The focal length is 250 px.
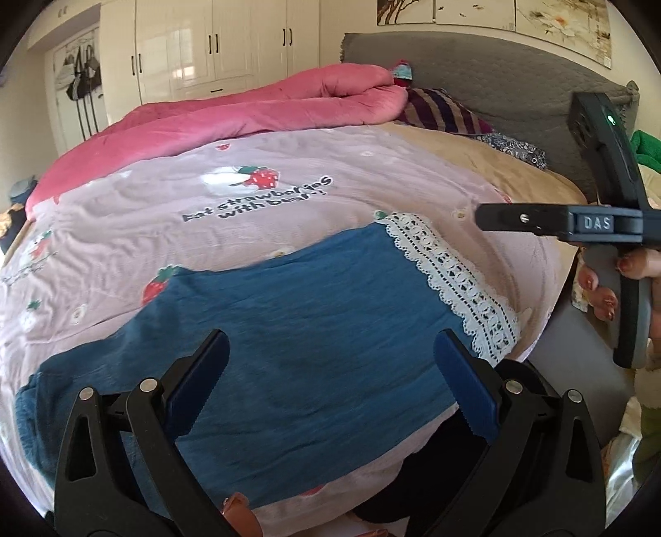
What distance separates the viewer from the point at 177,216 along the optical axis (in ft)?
1.176

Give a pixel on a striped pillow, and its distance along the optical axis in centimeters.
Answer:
(442, 111), 87.2 centimeters

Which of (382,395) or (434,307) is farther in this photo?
(434,307)

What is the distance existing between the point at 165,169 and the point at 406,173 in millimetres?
549

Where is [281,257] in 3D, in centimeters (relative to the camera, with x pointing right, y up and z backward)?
(-5.0, 0.7, -26.0)

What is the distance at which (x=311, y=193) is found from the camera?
40.9 cm

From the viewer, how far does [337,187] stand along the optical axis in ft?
1.363

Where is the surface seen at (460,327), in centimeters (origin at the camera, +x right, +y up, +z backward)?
(11.8, -5.7, -20.4)

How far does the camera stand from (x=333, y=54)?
213.6cm

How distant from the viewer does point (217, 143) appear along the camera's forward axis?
0.594 meters

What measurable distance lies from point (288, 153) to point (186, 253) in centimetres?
34.5

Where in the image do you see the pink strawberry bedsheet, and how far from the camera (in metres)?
(330, 165), 0.469 metres

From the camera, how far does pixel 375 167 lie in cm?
47.1

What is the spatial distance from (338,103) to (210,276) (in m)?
0.847

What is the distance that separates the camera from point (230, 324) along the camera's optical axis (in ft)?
0.679

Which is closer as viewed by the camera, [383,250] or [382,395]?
[382,395]

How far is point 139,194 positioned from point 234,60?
2421mm

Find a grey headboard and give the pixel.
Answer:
(495, 74)

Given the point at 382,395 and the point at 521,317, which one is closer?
the point at 382,395

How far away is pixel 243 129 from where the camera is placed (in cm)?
64.3
